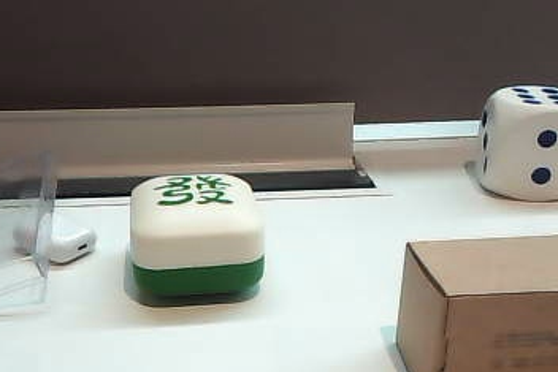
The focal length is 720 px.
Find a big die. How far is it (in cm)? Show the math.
Location: (539, 129)
Edges: (537, 86), (537, 200)
Apparent size = 200 - 86 = 114 px
Actual size ≈ 10.2 cm
Distance = focal length * actual size / apparent size = 720 * 10.2 / 114 = 64.4 cm
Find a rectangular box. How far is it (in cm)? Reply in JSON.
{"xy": [508, 320], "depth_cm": 35.6}
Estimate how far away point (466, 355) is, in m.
0.36
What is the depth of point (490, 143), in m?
0.63
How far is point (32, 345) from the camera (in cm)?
43.1
